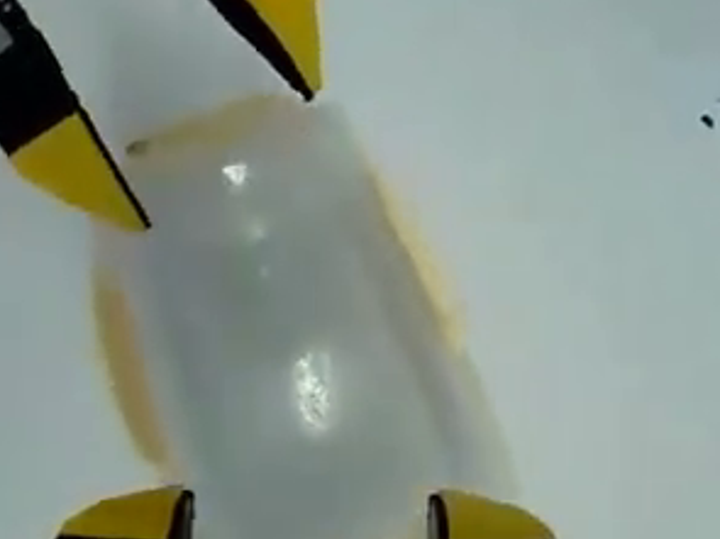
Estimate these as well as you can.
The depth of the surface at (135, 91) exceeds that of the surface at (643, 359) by 5.0 cm.
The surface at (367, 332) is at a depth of 23.9 cm.
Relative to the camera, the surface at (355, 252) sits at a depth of 25.3 cm.
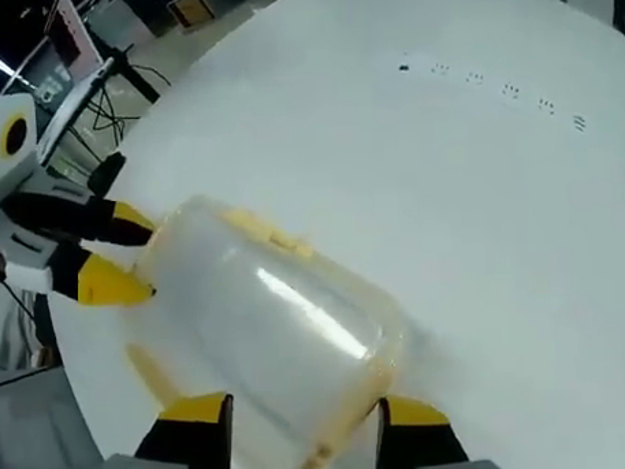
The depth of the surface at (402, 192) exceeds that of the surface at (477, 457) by 10.3 cm.
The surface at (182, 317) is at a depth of 23.3 cm.
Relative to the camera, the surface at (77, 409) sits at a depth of 24.4 cm.
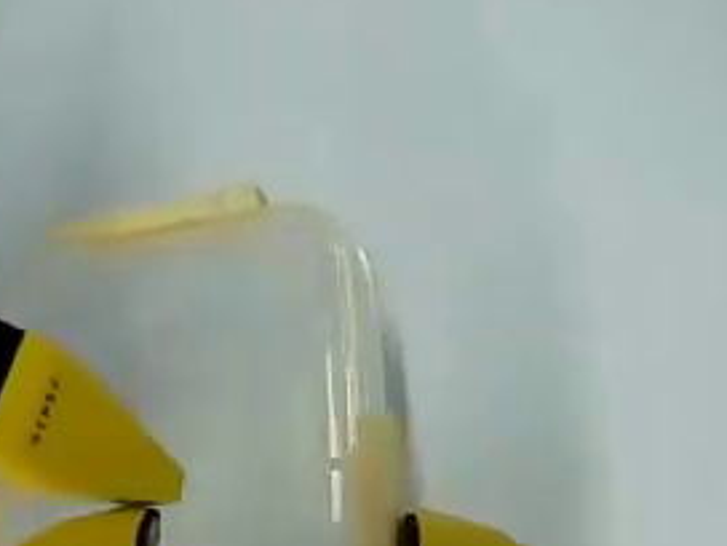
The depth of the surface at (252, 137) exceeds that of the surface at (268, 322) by 3.3 cm.
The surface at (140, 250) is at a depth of 22.7 cm.
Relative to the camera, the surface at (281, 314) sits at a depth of 20.8 cm.
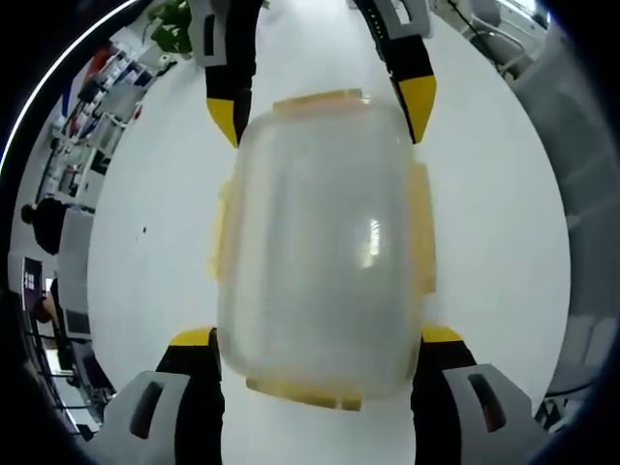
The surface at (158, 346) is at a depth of 20.0 cm.
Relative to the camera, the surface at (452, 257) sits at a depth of 13.6 cm.
